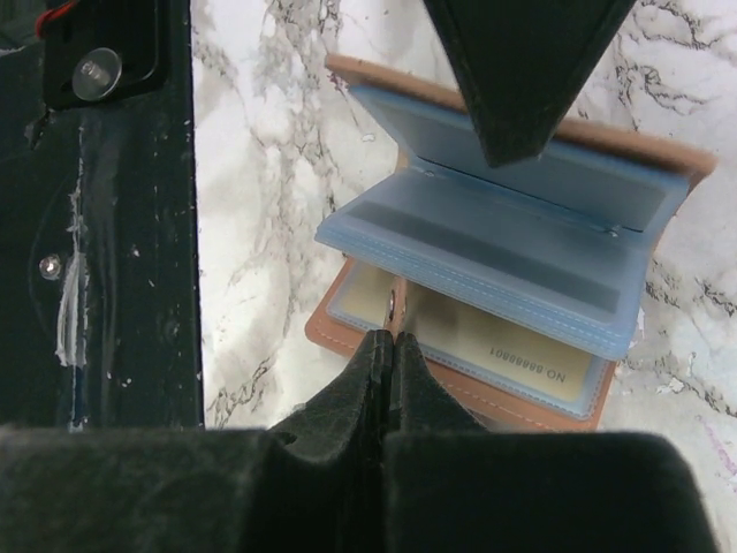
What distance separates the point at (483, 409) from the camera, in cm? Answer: It's about 16 centimeters away.
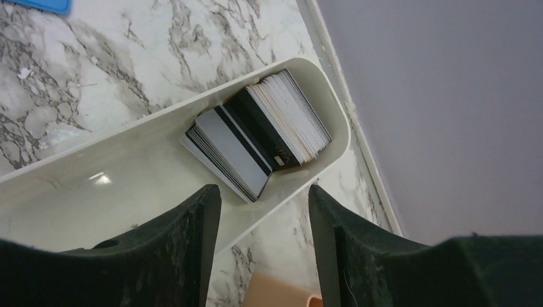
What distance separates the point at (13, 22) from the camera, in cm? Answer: It's about 20 centimeters away.
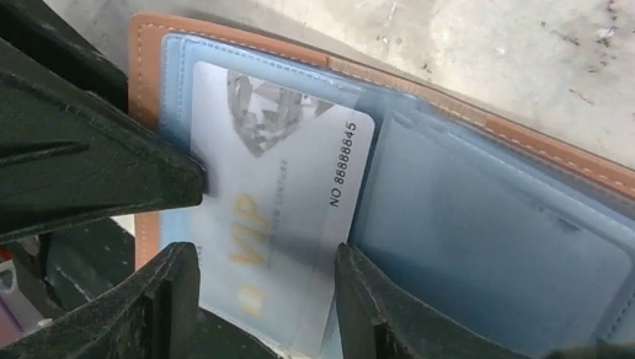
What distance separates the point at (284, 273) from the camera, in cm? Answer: It's about 16 centimeters away.
